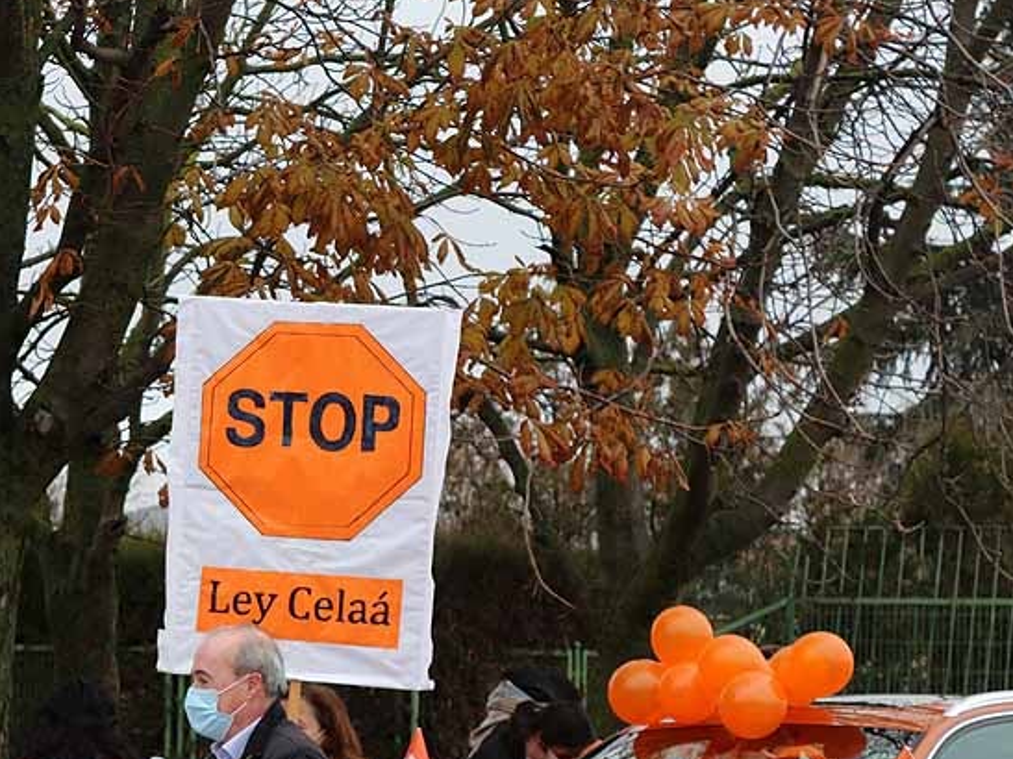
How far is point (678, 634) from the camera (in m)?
10.414
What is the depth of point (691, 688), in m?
9.938
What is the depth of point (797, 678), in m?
9.703
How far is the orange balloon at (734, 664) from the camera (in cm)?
978.9
